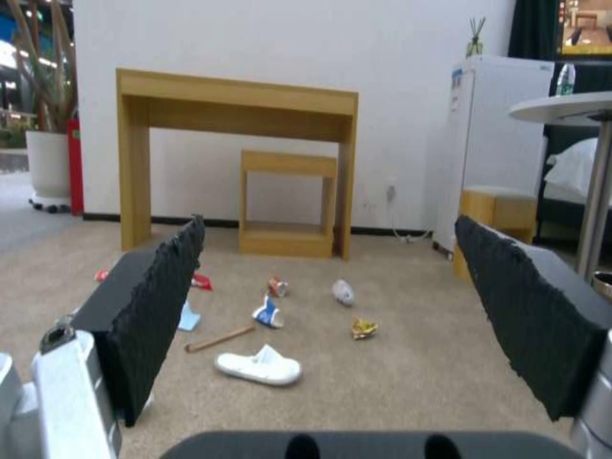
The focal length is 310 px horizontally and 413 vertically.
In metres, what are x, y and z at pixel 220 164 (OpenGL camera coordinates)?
(-0.649, 0.366, -2.320)

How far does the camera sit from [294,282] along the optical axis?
4.975ft

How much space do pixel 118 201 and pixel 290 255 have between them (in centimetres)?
135.5

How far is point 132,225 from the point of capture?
1.778 m

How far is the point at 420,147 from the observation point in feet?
8.090

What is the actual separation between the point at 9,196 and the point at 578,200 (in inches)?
191.16

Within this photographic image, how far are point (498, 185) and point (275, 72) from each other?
64.69 inches

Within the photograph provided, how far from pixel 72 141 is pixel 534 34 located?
3.646 meters

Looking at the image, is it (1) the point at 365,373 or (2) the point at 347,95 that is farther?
(2) the point at 347,95

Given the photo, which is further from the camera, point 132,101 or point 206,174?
point 206,174

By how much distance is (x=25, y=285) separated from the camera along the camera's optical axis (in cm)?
127.7

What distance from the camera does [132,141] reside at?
1.757 metres

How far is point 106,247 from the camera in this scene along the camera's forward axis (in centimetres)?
174.3

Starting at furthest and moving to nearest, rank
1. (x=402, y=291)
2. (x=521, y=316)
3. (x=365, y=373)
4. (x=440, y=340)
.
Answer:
(x=402, y=291) > (x=440, y=340) > (x=365, y=373) > (x=521, y=316)

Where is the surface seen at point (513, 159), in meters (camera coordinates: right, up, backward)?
(1.345, 0.337, -1.988)

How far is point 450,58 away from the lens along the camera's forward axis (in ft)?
7.860

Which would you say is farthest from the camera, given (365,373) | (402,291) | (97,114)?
(97,114)

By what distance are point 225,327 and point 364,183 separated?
163.5 cm

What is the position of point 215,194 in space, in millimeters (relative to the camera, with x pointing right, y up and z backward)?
(-692, 194, -2335)

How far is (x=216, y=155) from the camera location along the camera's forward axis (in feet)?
7.582

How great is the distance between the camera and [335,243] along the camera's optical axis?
2004 mm

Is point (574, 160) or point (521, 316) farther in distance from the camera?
point (574, 160)

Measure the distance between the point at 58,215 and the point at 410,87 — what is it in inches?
109.26
